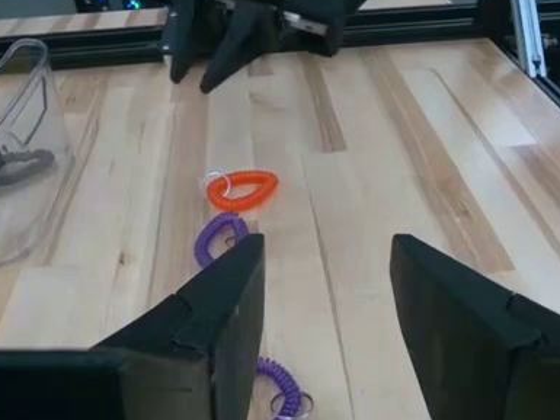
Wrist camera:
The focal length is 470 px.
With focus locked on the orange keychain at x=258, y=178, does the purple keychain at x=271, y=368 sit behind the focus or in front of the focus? in front of the focus
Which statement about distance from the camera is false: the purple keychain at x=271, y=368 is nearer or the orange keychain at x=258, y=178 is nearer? the orange keychain is nearer
